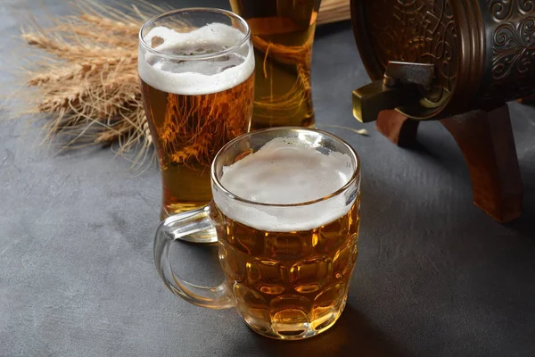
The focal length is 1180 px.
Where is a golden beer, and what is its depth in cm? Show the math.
Position in the image: (275, 232)
Opposite edges: (243, 319), (313, 130)
Size in pixels = √((313 − 243)² + (319 − 130)²) = 202 px
True size ≈ 13.2 cm
Depth = focal length × true size / size in pixels = 1180 × 13.2 / 202 = 77.1 cm
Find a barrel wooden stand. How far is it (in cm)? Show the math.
Position in the image: (478, 154)
Opposite edges: (389, 110), (521, 186)
Size in pixels = √((521 − 389)² + (186 − 110)²) = 152 px
True size ≈ 11.9 cm
Depth = focal length × true size / size in pixels = 1180 × 11.9 / 152 = 92.4 cm
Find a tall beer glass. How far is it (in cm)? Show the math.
Position in the image: (193, 95)
Opposite edges: (192, 238), (201, 8)
Size in pixels = √((201 − 192)² + (238 − 8)²) = 230 px
True size ≈ 16.7 cm
Depth = focal length × true size / size in pixels = 1180 × 16.7 / 230 = 85.7 cm
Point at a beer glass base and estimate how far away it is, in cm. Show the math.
Position in the image: (295, 327)
Opposite edges: (249, 327), (335, 322)
Size in pixels = √((335 − 249)² + (327 − 322)²) = 86 px
True size ≈ 5.9 cm
Depth = focal length × true size / size in pixels = 1180 × 5.9 / 86 = 81.0 cm
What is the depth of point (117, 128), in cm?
104.9
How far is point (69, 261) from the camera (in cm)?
88.4
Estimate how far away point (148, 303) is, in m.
0.841
